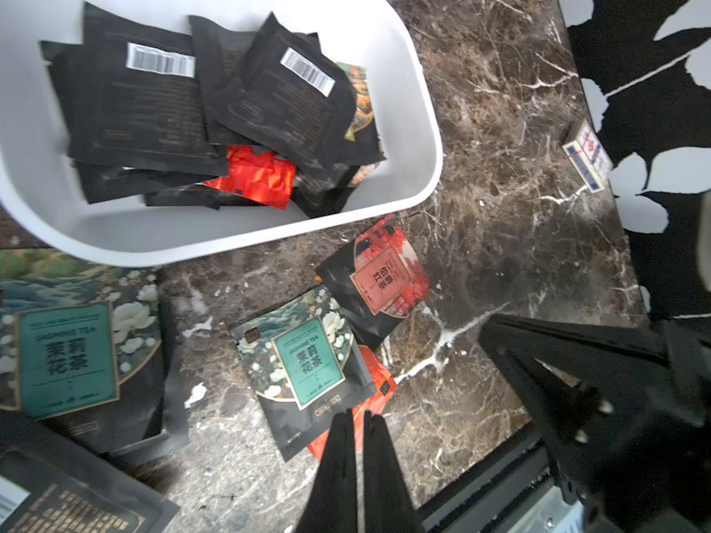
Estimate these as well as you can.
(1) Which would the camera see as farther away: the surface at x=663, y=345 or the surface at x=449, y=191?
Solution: The surface at x=449, y=191
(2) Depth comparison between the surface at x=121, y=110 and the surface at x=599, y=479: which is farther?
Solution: The surface at x=121, y=110
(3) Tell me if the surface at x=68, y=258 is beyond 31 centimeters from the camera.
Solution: No
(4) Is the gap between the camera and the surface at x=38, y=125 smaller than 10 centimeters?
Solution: No
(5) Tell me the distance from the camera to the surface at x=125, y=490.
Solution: 15.9 centimeters
